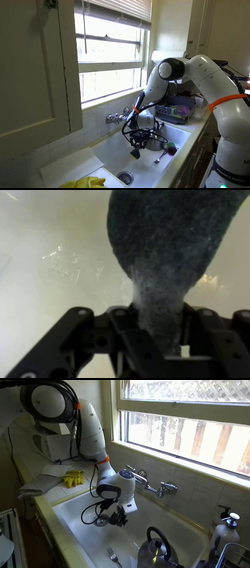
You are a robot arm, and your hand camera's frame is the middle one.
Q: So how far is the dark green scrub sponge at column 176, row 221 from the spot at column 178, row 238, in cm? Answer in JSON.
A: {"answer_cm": 0.8}
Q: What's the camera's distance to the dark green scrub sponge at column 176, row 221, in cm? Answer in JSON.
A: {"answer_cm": 12.0}
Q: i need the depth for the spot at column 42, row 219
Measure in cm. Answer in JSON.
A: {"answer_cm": 22.3}
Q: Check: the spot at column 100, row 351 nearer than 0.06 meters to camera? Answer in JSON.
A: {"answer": false}
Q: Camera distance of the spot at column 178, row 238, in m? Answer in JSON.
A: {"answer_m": 0.123}
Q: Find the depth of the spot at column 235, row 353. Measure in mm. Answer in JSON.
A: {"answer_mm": 94}
